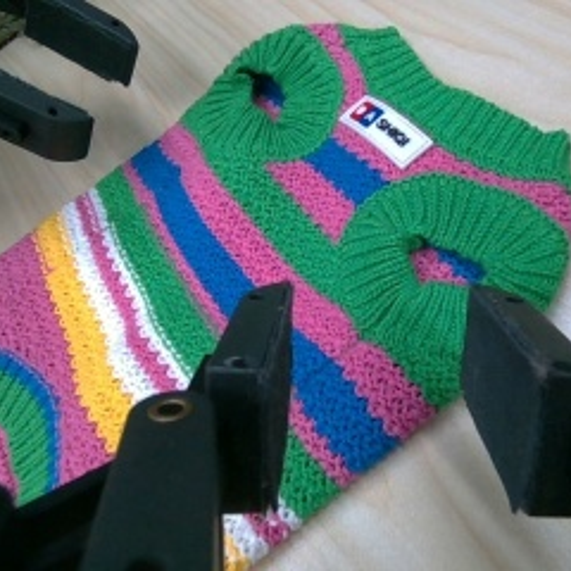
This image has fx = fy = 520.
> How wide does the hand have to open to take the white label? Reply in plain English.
The white label: about 1.4cm.
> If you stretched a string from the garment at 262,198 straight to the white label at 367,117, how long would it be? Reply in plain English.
Approximately 4.7cm.
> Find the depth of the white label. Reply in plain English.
Its depth is about 18.3cm.
